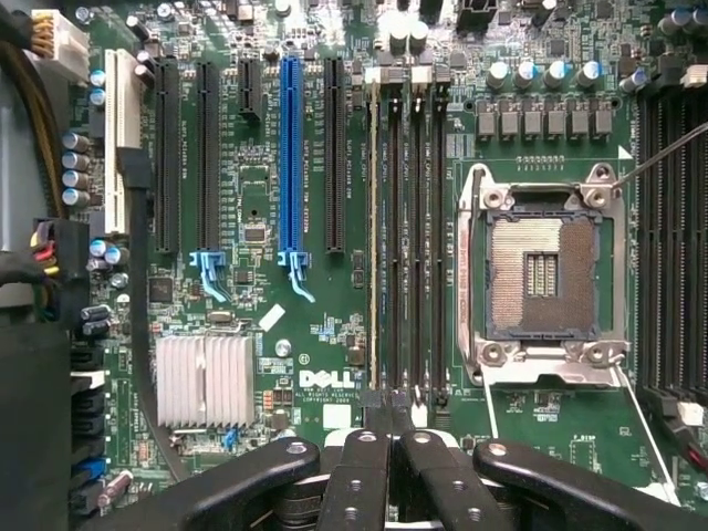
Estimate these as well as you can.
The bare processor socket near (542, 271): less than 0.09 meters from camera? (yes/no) No.
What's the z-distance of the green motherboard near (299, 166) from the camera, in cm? Roughly 20.6 centimeters.
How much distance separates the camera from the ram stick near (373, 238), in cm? Roughly 17.9 centimeters.
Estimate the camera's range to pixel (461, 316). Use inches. Roughly 8.1 inches.
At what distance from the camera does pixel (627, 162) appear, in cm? Roughly 20.0 centimeters.
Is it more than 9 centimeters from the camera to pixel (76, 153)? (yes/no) Yes.
